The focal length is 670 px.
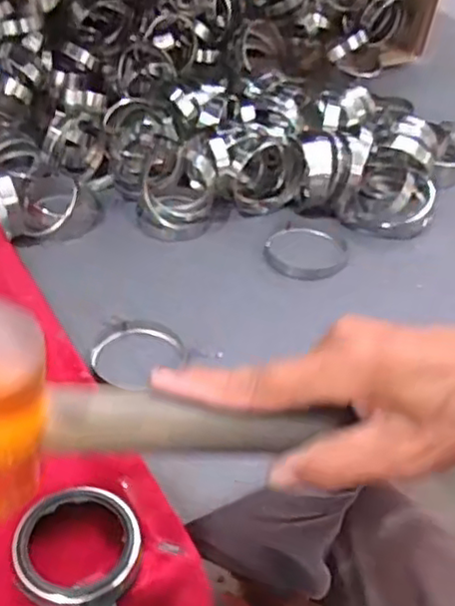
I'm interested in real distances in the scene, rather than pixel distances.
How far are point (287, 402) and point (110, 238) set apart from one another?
351 mm

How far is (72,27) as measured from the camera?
764 millimetres

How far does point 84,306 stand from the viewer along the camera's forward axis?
55.3 centimetres

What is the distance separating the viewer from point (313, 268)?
1.944 ft

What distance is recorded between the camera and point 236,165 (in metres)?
0.63

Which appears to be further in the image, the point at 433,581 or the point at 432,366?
the point at 433,581

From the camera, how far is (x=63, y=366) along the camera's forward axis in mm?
479

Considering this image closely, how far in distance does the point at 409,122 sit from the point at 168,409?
1.471 ft

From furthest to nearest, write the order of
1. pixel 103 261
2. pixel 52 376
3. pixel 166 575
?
pixel 103 261
pixel 52 376
pixel 166 575

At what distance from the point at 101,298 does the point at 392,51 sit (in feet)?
1.86

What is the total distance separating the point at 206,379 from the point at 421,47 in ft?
2.50

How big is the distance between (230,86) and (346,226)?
0.768 ft

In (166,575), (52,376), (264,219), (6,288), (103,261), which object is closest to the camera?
(166,575)

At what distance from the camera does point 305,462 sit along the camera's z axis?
310 millimetres

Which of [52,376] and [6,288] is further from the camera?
[6,288]

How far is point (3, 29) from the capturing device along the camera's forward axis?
0.71 metres

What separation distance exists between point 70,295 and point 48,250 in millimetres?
58

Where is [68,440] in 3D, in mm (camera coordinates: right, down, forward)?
(-70, 60, 285)

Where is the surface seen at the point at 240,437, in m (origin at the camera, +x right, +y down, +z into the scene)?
(0.006, 0.062, 0.307)

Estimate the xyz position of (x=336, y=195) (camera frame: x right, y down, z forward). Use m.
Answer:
(0.099, -0.099, 0.653)

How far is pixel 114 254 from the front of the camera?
593 millimetres

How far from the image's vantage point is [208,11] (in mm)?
796

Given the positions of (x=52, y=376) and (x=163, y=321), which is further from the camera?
(x=163, y=321)
